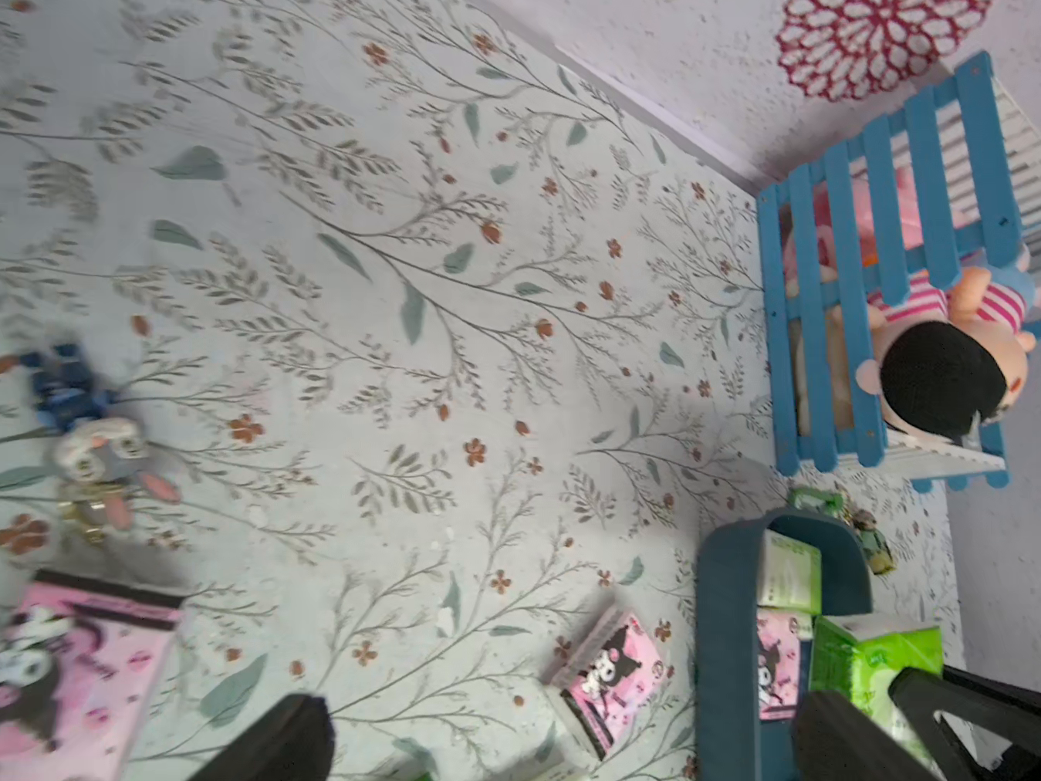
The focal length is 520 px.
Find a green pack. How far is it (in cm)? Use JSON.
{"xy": [866, 647], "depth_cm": 23.1}
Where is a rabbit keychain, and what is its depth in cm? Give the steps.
Position in the image: (99, 451)
Opposite edges: (28, 351), (131, 522)
Span in pixels = sqrt((131 - 28)^2 + (522 - 351)^2) = 200 px
Real span ≈ 8.3 cm
Distance = focal length * real span / span in pixels = 520 * 8.3 / 200 = 21.6 cm
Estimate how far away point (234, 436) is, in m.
0.268
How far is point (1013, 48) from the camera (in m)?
0.473
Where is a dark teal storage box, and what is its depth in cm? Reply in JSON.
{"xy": [748, 772], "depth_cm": 35.9}
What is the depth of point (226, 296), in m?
0.277
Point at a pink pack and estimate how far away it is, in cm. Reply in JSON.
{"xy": [53, 715], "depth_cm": 19.9}
